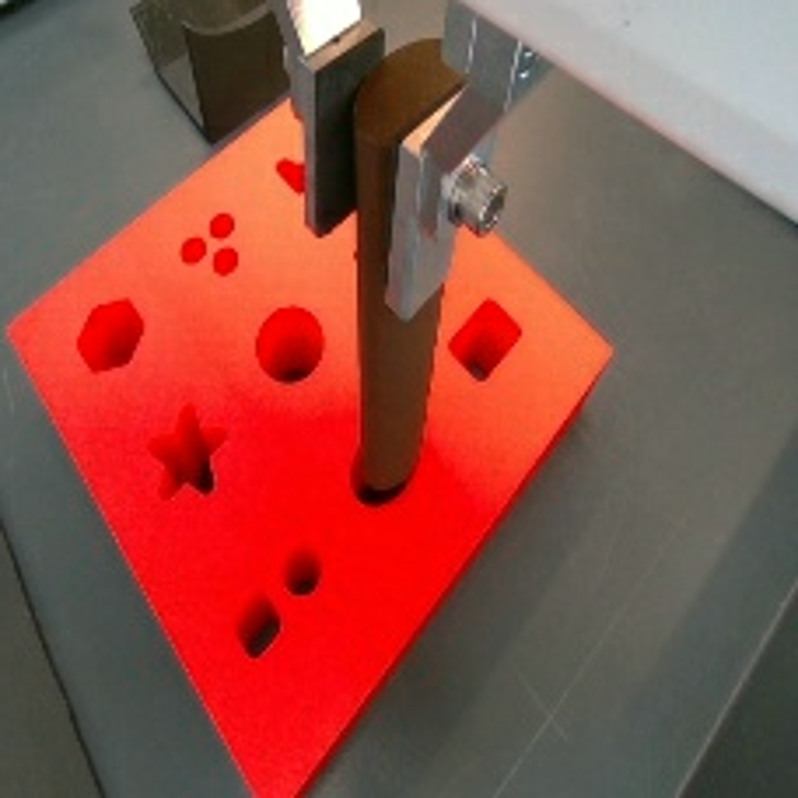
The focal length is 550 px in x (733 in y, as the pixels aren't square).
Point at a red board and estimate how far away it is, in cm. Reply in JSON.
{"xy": [197, 369], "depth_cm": 28.0}
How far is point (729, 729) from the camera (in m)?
0.252
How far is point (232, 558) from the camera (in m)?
0.241
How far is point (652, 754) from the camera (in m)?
0.252
